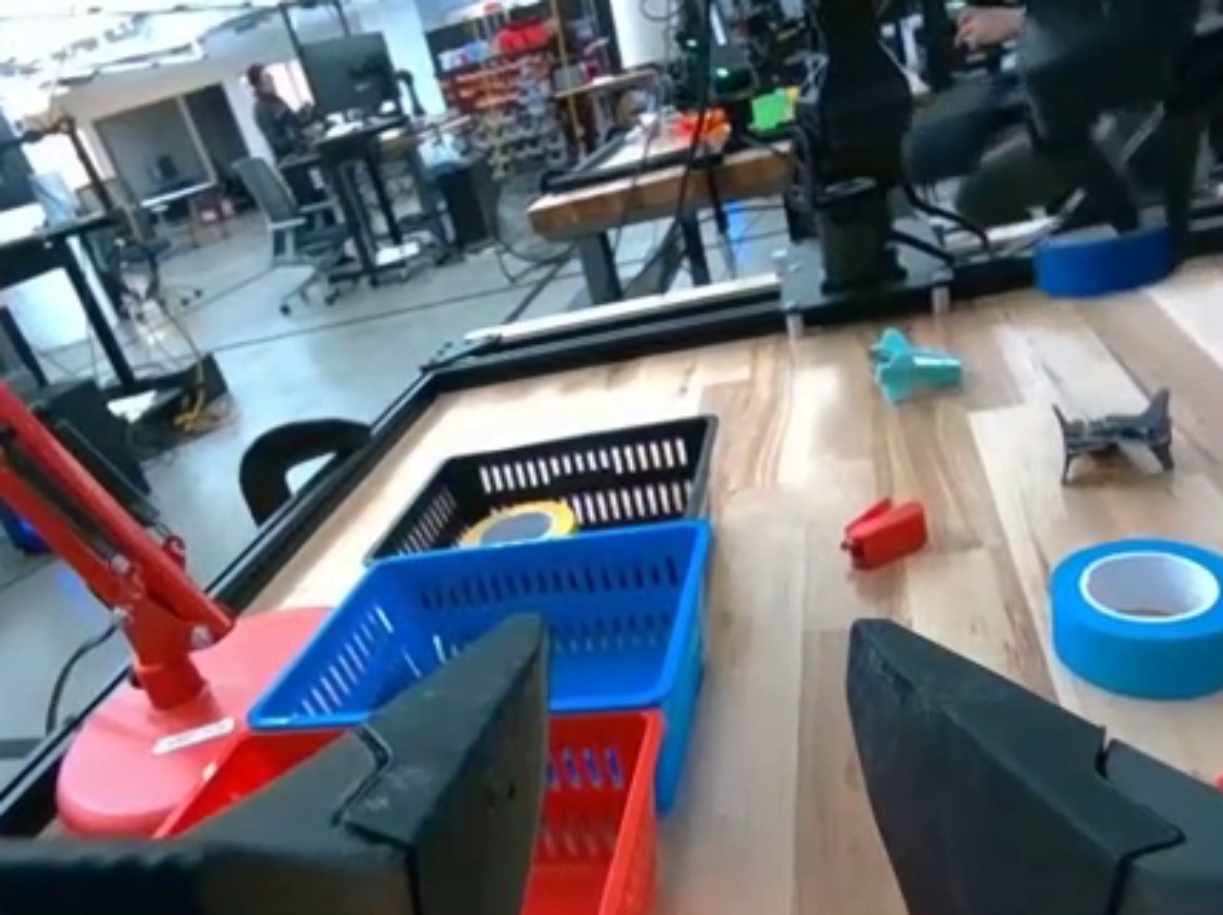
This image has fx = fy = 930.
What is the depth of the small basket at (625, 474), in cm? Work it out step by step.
True span: about 15.5 cm
Edge pixels: (410, 506), (707, 465)
Apparent span = sqrt((707 - 410)^2 + (506 - 465)^2) = 300 px
Depth = focal length * true span / apparent span = 930 * 15.5 / 300 = 48.0 cm
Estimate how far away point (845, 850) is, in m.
0.293
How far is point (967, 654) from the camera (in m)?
0.355
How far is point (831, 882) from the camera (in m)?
0.285
